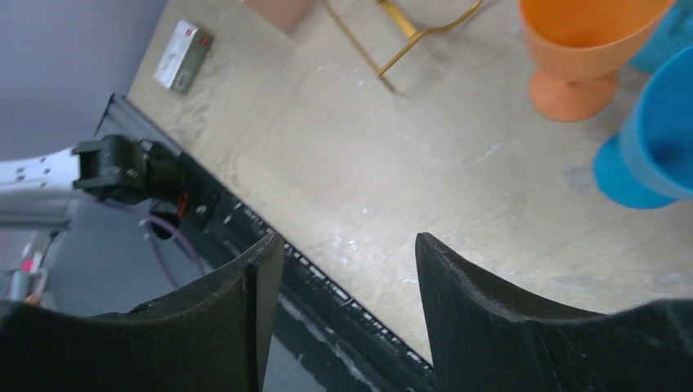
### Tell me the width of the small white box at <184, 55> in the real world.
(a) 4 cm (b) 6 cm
(b) 6 cm

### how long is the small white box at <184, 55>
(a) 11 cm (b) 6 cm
(a) 11 cm

